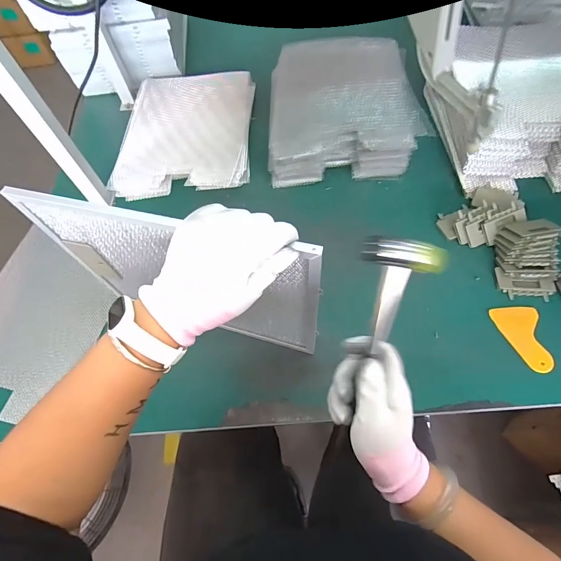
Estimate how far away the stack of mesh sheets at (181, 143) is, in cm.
74.2
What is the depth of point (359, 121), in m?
0.662
